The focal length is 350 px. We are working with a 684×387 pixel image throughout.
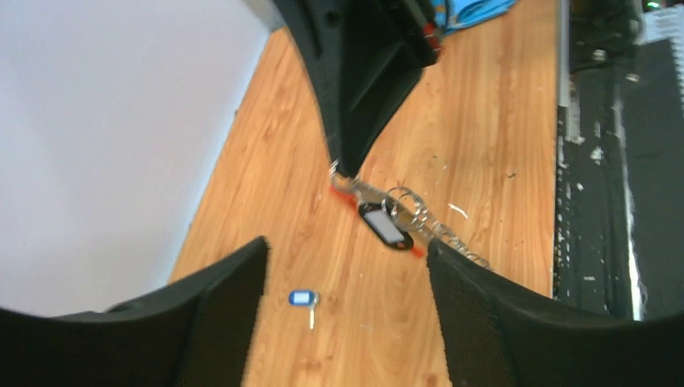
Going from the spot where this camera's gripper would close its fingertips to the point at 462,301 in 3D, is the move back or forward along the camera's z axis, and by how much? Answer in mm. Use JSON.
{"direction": "back", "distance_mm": 46}

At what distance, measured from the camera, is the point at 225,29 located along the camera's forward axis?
2.930 feet

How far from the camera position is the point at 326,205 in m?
0.587

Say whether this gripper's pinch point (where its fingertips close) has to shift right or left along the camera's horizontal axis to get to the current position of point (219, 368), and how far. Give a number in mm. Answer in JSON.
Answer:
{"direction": "left", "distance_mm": 34}

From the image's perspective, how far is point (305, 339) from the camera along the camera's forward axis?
0.497 metres

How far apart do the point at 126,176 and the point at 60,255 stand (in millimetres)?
181

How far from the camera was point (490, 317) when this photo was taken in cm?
8.2

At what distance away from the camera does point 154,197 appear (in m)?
0.740

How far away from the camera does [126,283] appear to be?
27.22 inches

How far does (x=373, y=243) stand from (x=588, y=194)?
26.9 cm

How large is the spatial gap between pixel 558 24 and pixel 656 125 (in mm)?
213

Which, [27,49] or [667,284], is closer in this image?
[667,284]

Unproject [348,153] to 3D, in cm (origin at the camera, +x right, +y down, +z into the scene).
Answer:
(0.0, -2.4, 19.5)

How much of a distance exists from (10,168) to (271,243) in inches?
17.14

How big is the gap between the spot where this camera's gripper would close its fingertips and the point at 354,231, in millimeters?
384

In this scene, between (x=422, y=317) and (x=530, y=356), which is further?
(x=422, y=317)

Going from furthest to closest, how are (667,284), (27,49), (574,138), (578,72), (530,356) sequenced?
1. (27,49)
2. (578,72)
3. (574,138)
4. (667,284)
5. (530,356)

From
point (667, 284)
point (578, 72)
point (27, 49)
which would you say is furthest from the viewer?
point (27, 49)

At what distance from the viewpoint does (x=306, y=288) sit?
534mm

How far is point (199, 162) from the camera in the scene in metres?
0.828

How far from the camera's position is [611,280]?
0.340 metres

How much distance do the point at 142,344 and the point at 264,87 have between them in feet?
2.896

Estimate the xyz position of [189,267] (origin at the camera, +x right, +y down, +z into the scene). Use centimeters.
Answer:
(-32.6, 14.5, 71.5)

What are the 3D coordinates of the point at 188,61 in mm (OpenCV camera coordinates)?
(-374, -317, 809)

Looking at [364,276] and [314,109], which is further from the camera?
[314,109]

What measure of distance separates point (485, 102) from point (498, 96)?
0.020 m

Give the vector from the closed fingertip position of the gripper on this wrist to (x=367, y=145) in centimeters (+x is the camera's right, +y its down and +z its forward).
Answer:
(1.2, -4.8, 5.3)
